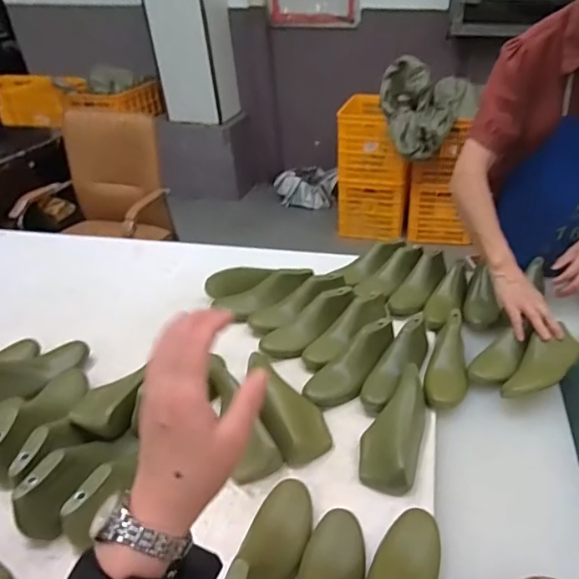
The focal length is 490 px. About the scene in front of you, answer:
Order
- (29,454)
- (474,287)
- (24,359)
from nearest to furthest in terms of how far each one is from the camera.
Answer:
1. (29,454)
2. (24,359)
3. (474,287)

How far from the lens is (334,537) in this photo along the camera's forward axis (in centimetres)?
60.1

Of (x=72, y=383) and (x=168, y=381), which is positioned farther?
(x=72, y=383)

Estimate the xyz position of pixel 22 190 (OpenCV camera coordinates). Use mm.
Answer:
(-1107, -388, 2328)

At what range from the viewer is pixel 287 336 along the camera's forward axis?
3.310ft

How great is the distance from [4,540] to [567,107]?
123.7 cm

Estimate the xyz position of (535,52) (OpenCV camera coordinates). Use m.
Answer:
(0.481, -0.452, 0.970)

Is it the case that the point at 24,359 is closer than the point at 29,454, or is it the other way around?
the point at 29,454

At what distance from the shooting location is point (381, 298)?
1.034 meters

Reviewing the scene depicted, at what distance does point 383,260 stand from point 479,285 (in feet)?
0.801

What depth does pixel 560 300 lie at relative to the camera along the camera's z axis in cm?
108.3

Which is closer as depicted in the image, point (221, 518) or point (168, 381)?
point (168, 381)

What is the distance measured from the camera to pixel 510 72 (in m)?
0.982

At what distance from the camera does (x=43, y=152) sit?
2.483 meters

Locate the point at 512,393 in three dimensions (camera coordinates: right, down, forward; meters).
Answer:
(0.383, 0.178, 0.776)

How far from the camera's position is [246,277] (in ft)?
3.793

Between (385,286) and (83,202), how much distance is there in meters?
1.920

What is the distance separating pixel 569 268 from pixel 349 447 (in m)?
0.630

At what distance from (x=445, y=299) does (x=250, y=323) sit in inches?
16.96

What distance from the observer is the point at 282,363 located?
3.139ft

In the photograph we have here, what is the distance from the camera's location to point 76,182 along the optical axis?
2.547 meters

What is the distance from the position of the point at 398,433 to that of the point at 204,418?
1.609 feet

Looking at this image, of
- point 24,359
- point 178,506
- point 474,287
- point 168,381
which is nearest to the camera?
point 178,506
